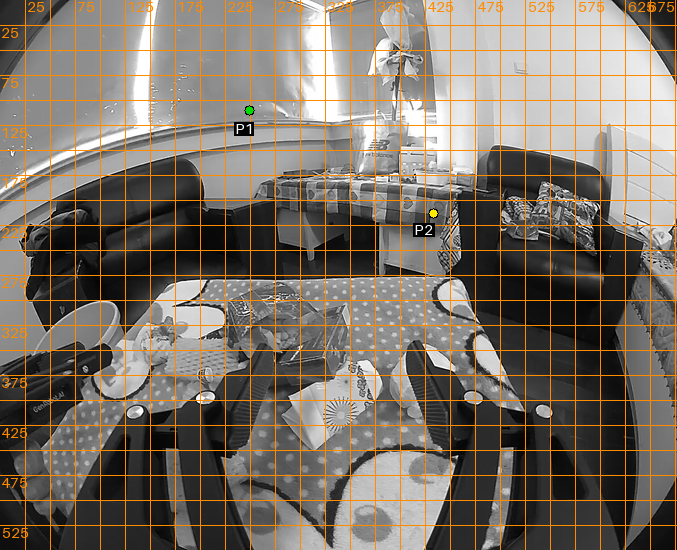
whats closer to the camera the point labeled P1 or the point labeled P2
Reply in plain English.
Going with the point labeled P2.

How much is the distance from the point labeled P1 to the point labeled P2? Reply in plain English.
They're about 134.3 centimetres apart.

